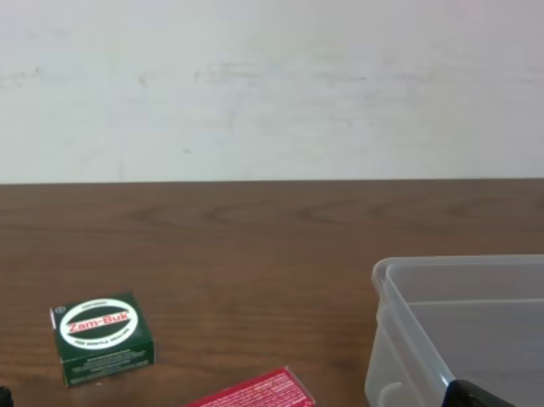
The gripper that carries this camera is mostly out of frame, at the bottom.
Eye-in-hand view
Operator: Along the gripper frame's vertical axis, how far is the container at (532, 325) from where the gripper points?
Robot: down 10.7 cm
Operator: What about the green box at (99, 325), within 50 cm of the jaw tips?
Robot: yes
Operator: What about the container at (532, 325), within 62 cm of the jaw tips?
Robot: yes
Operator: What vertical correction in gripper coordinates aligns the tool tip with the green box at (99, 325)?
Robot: down 12.0 cm
